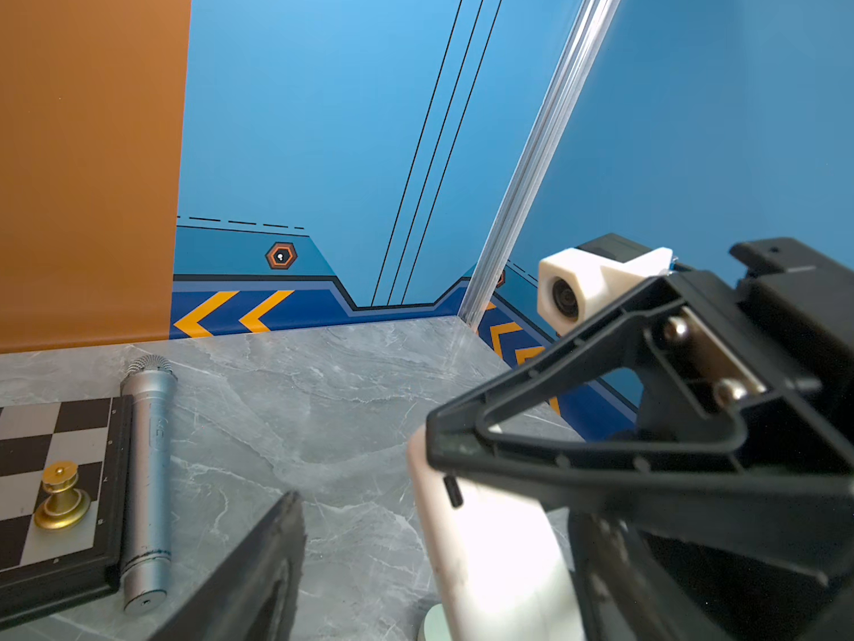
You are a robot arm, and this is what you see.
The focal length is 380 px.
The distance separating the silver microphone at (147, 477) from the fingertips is 355 millimetres.
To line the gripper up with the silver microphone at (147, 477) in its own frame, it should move 246 millimetres left and 192 millimetres down.
